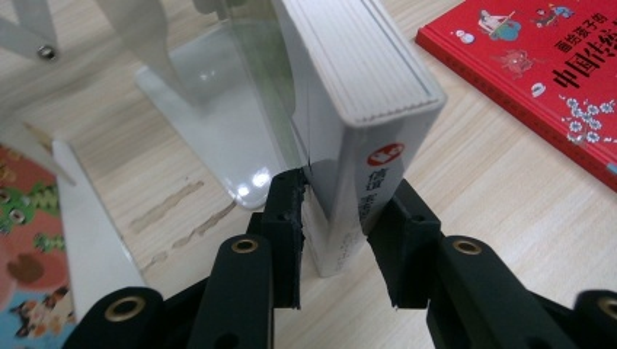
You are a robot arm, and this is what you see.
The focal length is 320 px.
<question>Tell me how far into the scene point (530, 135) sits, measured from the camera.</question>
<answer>194 millimetres.</answer>
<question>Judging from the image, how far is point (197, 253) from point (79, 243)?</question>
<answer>63 millimetres.</answer>
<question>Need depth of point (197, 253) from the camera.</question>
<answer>164 millimetres.</answer>
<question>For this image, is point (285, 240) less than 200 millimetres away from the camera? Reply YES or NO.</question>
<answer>YES.</answer>
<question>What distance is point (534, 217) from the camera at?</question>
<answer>171 millimetres.</answer>
